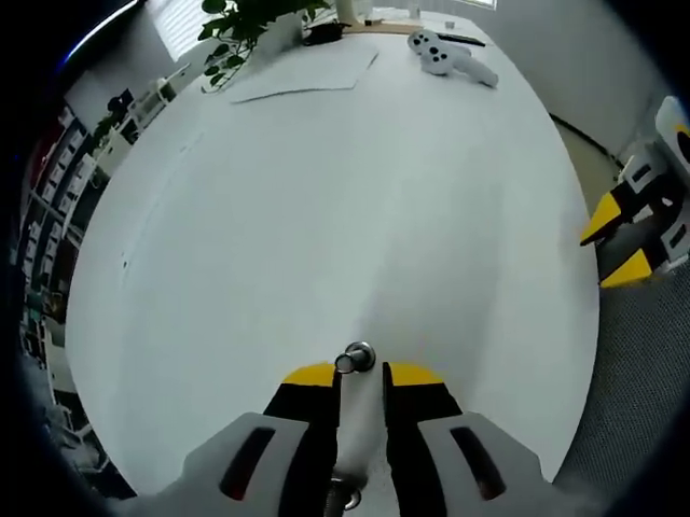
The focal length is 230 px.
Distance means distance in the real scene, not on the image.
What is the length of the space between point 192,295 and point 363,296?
167 millimetres

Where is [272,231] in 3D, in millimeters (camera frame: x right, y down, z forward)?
(-75, -27, 190)

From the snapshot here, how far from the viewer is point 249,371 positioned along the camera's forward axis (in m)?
0.150

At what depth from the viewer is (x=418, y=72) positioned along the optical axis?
0.893ft

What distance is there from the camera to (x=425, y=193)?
184 mm

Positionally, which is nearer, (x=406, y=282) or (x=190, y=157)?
(x=406, y=282)

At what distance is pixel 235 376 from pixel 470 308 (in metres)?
0.190

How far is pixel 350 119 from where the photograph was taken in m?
0.234

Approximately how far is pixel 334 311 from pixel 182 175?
12.52 inches

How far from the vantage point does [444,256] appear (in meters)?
0.163

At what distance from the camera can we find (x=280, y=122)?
0.253m

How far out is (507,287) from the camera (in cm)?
14.8

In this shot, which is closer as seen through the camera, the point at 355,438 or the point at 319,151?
the point at 355,438

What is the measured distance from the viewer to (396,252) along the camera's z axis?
169mm

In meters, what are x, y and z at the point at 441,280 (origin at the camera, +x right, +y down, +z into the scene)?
(0.061, 0.014, 0.157)

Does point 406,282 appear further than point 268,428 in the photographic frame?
Yes

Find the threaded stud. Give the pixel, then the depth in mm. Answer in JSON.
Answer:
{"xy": [356, 358], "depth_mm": 132}

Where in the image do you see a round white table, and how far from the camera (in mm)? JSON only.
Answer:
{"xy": [322, 217], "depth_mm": 188}

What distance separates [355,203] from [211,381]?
20.3 centimetres
